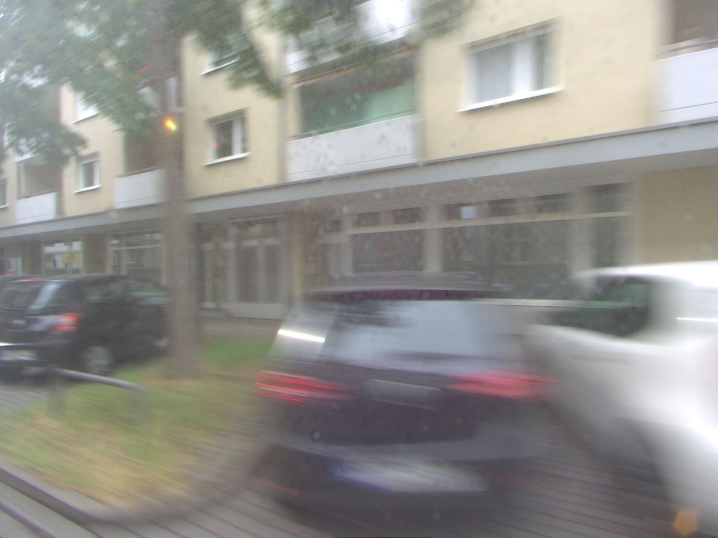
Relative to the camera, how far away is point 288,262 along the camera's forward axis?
1230 centimetres

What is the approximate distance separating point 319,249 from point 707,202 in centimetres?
911

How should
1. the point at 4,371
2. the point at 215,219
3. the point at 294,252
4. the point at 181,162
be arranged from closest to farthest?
1. the point at 181,162
2. the point at 4,371
3. the point at 294,252
4. the point at 215,219

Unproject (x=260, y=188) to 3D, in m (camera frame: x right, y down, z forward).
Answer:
(-2.84, -2.25, 12.98)

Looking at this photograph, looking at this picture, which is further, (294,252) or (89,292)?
(294,252)

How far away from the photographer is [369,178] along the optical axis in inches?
363

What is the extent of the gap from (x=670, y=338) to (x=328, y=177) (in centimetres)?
809

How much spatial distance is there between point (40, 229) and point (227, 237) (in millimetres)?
9281

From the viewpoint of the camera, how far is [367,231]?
11.0 m

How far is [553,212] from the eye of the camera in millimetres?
8542

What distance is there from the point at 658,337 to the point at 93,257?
20829 millimetres

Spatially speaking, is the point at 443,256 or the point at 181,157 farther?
the point at 443,256

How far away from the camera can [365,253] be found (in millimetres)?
11098

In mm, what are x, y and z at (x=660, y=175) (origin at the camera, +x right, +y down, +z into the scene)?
(5318, -1583, 7526)

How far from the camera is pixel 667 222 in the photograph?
745cm

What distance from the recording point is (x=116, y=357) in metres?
7.32

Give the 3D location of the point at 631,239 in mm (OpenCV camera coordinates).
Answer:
(4928, -523, 7737)

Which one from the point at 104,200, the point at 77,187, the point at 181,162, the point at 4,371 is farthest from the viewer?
the point at 77,187

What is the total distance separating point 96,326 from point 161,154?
2882 mm

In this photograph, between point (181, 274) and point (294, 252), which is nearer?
point (181, 274)

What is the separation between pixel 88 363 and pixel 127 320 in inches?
34.6

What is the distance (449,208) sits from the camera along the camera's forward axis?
32.1ft

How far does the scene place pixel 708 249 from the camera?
23.3ft
